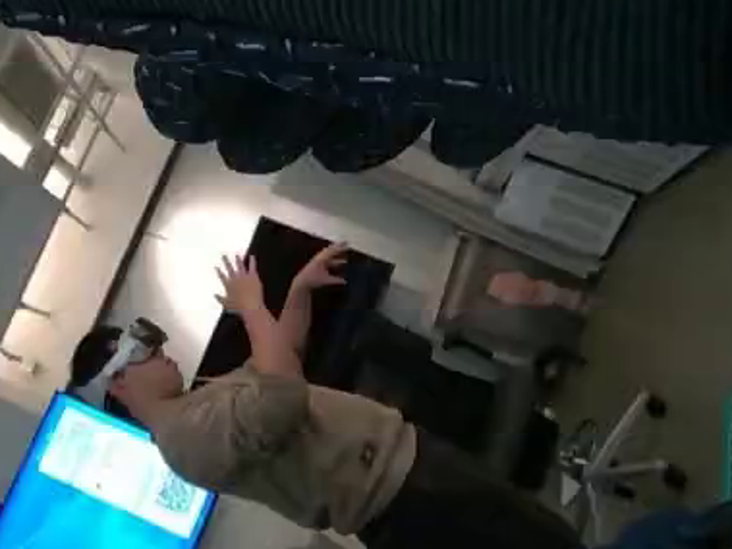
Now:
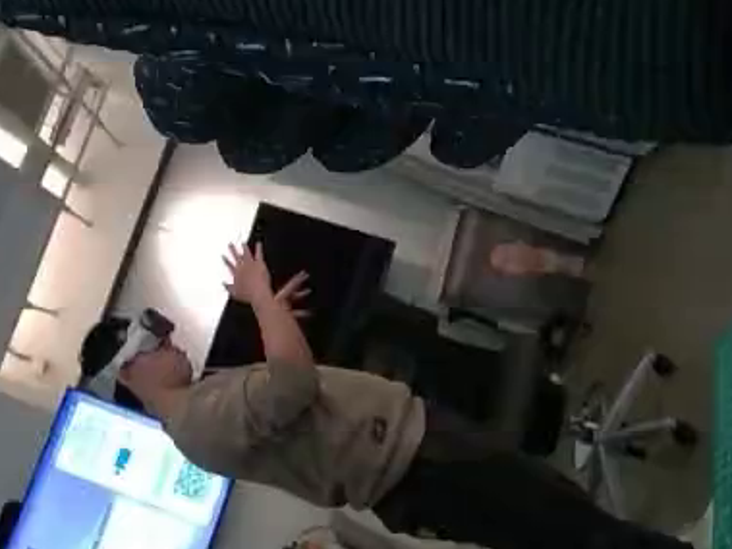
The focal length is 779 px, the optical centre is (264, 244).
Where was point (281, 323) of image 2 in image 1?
[272, 339]
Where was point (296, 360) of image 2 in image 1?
[287, 378]
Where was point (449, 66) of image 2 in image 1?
on the gripper
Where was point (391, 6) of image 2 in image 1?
on the gripper
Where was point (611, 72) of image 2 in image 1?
on the gripper
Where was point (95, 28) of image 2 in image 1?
on the gripper
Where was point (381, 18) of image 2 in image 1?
on the gripper
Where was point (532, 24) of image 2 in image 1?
on the gripper
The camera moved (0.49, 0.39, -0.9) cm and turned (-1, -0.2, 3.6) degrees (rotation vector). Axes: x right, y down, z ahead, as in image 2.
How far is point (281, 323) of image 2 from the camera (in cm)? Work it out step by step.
In image 1: (272, 339)
Lens distortion: small
Corrected for the turn = (272, 339) rotated by (1, 0.2, -3.6) degrees = (280, 324)
Parallax in x = 280 - 281 = -1 px, too small to triangulate
Depth ≈ 142.0 cm
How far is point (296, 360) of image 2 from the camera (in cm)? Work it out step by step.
In image 1: (287, 378)
Lens distortion: small
Corrected for the turn = (287, 378) rotated by (1, 0.2, -3.6) degrees = (298, 362)
Parallax in x = 298 - 296 = 2 px, too small to triangulate
Depth ≈ 139.4 cm
